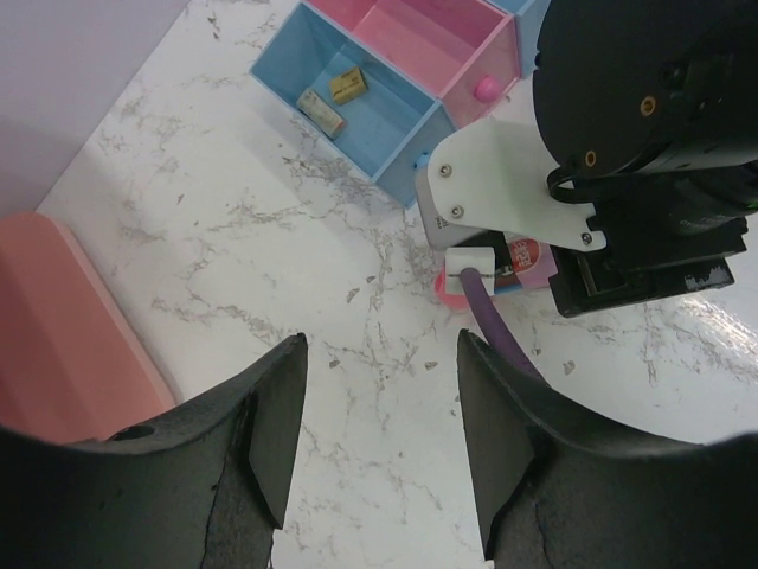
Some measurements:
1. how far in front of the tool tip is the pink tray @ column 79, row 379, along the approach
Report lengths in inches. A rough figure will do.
The pink tray @ column 79, row 379 is 6 inches ahead.
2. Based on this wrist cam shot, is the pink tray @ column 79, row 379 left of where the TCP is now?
Yes
